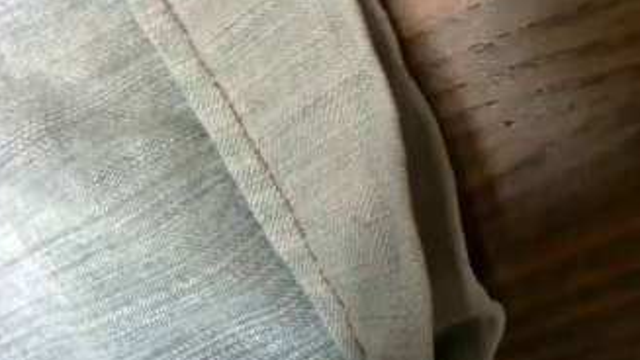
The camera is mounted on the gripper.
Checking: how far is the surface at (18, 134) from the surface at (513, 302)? approx. 8.6 cm
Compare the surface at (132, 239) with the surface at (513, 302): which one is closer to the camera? the surface at (513, 302)
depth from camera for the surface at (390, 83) approx. 8.8 cm
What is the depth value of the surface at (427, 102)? approx. 8.9 cm
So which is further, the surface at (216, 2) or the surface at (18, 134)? the surface at (18, 134)
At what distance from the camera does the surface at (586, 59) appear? approx. 7.8 cm
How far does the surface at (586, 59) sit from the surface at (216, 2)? approx. 5.2 cm
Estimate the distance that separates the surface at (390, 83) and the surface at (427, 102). approx. 0.6 cm
